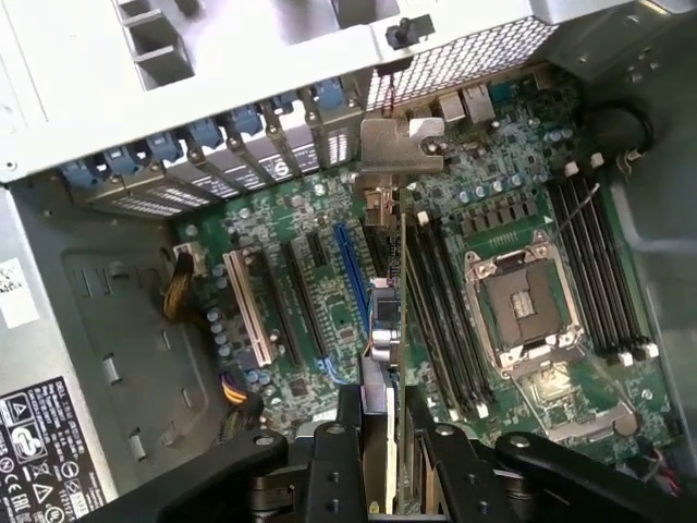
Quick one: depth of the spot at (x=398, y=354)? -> Approximately 144 mm
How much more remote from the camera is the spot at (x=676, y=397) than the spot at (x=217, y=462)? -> Approximately 232 mm
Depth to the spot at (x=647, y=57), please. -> Approximately 244 mm
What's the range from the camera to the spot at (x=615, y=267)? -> Approximately 321 mm
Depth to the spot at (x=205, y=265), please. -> Approximately 320 mm
